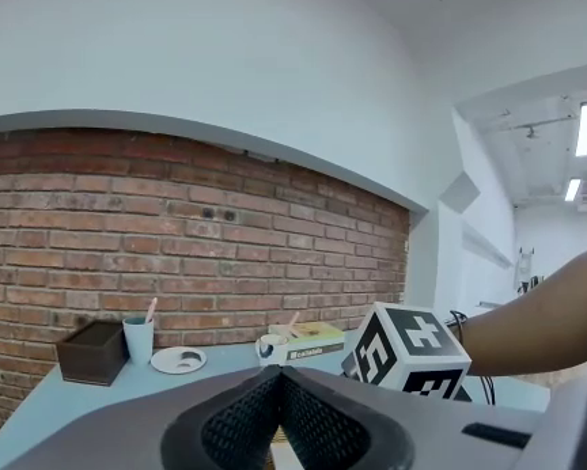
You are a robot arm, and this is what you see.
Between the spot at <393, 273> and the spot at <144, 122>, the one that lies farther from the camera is the spot at <393, 273>.
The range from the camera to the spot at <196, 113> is 19.7 inches.
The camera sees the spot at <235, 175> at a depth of 27.0 inches.
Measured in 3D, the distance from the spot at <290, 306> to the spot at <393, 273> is 26.9 inches.
